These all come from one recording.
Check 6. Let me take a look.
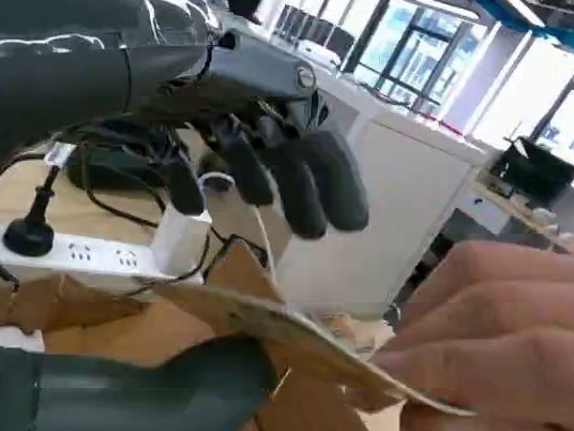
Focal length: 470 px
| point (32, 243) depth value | 0.352 meters |
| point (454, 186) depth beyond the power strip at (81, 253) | 0.086 meters |
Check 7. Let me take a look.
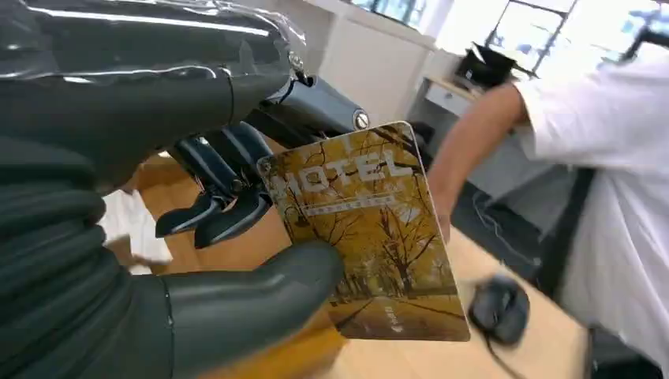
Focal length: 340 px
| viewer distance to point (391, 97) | 0.529 meters |
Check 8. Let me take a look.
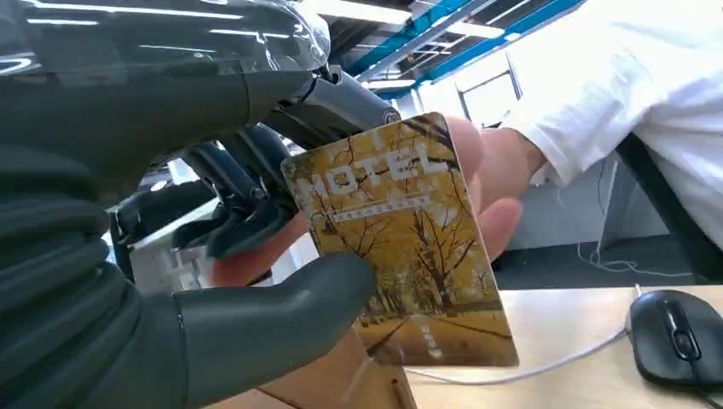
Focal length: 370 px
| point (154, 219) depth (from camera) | 0.948 meters |
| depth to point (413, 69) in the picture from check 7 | 0.517 meters |
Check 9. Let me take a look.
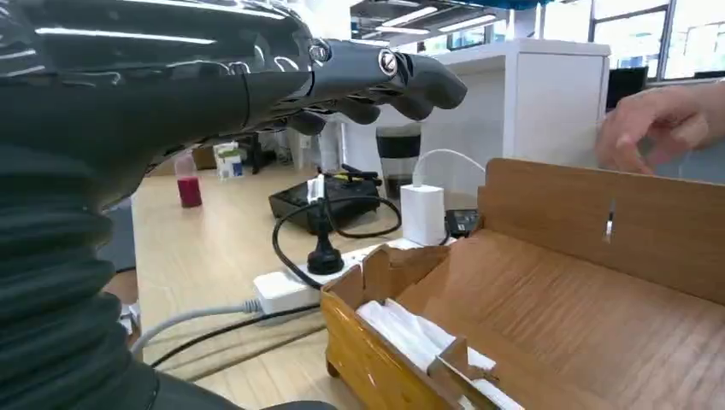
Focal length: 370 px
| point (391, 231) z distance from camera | 0.546 meters |
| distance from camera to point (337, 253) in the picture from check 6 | 0.465 meters |
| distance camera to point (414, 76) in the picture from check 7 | 0.528 meters |
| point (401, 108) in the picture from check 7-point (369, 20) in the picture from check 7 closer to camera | point (369, 20) in the picture from check 7 |
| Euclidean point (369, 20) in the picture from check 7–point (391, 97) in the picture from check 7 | 0.133 meters |
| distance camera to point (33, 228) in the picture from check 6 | 0.357 meters |
